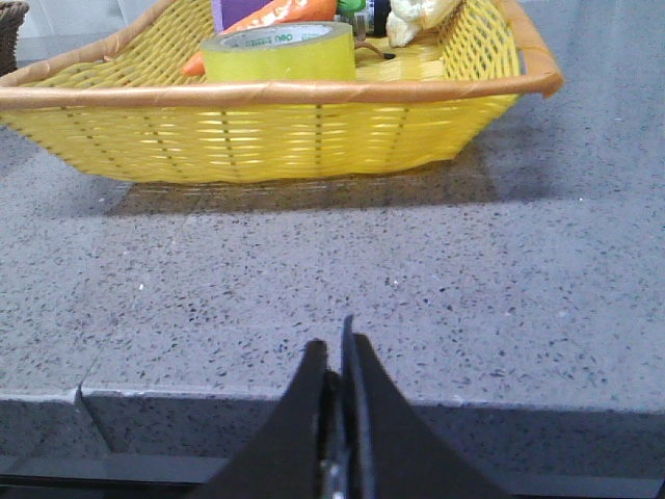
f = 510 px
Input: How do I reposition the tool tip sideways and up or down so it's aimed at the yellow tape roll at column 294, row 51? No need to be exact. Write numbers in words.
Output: left: one inch, up: three inches
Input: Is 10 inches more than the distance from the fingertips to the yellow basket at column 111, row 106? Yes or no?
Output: yes
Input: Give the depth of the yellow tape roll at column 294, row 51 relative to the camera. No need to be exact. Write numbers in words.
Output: thirteen inches
